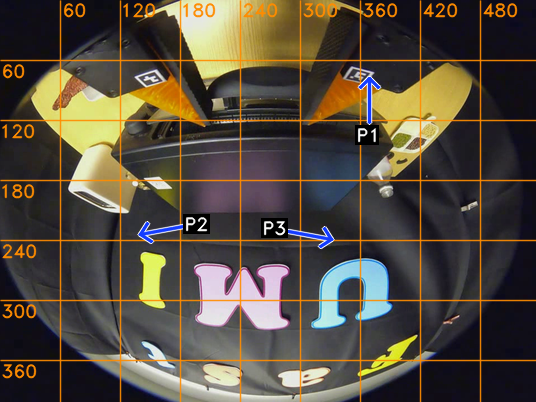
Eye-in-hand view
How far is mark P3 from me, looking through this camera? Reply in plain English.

Looks like 644 millimeters.

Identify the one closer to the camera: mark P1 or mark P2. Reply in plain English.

Going with mark P1.

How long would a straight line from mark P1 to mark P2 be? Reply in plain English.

Best guess: 931 millimeters.

